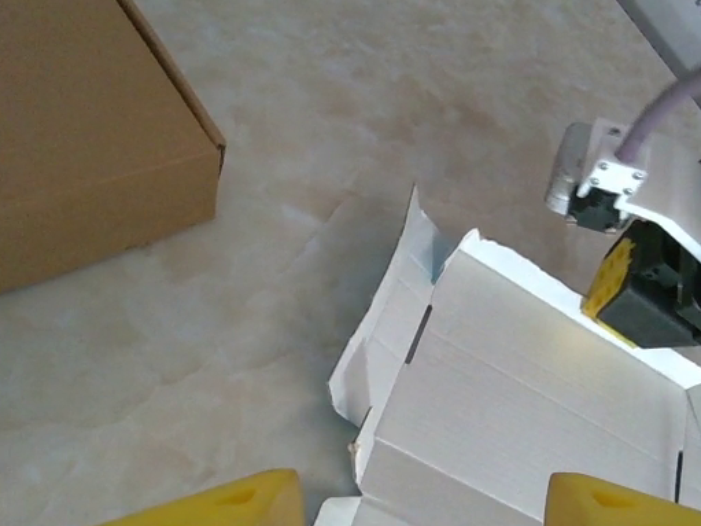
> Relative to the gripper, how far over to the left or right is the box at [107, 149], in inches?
5.0 left
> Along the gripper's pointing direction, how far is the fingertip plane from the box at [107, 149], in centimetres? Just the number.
14.8
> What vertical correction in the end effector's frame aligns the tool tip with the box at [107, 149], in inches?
1.3 up
